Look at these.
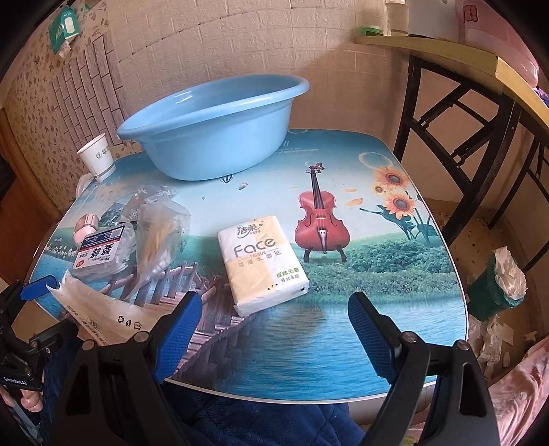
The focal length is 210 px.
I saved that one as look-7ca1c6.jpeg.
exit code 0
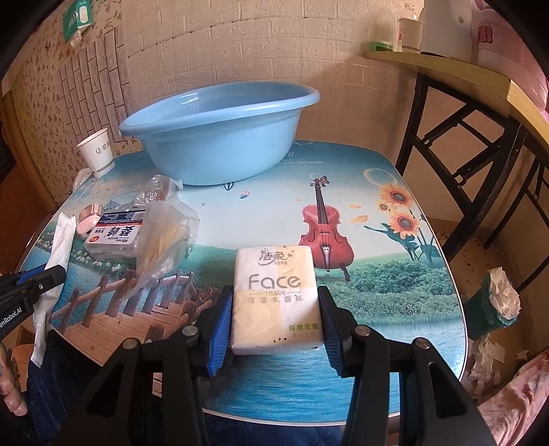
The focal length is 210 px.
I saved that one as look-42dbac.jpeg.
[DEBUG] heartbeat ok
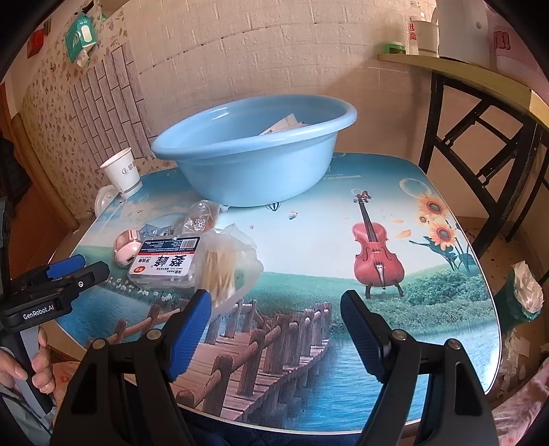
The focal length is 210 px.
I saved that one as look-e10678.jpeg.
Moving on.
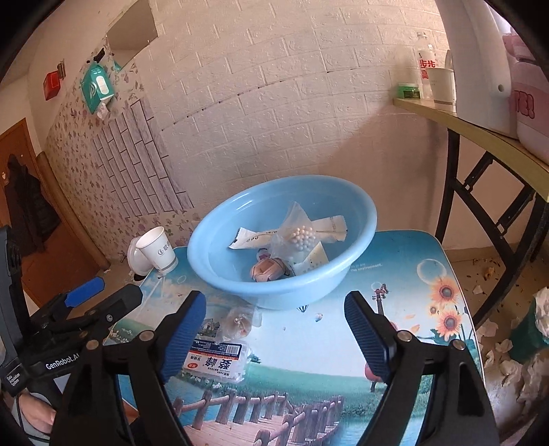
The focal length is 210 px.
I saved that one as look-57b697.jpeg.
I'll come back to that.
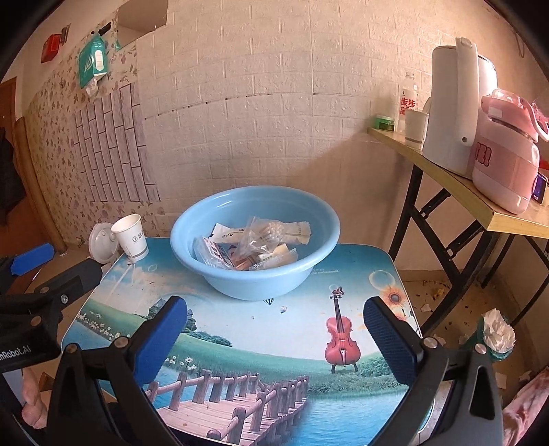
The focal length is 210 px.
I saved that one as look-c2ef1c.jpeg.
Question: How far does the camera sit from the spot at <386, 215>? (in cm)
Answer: 78.6 cm

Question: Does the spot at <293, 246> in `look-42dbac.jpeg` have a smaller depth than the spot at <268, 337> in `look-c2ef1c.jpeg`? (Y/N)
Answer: Y

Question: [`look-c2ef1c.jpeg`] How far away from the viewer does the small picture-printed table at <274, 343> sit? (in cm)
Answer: 24.4 cm

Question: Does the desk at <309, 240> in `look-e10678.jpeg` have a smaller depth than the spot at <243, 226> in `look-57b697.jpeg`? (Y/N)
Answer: Y

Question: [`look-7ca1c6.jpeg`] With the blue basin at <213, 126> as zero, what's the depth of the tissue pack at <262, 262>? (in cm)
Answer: -3.1 cm

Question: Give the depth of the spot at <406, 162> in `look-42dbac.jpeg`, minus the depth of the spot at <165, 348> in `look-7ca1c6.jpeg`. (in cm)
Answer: 51.7 cm

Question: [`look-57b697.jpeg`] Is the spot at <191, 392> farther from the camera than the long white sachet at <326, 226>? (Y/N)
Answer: N

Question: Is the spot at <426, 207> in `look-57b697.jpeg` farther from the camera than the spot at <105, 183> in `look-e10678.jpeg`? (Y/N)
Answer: N

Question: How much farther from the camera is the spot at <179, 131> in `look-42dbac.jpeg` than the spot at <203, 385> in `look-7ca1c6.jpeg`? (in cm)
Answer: 4.7 cm

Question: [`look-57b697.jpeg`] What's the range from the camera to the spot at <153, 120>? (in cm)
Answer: 68.9 cm

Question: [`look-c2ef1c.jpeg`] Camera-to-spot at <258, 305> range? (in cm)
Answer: 29.6 cm

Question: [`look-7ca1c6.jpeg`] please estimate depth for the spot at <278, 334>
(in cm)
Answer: 12.3 cm

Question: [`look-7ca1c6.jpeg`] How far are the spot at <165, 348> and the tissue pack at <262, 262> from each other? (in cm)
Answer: 8.0 cm

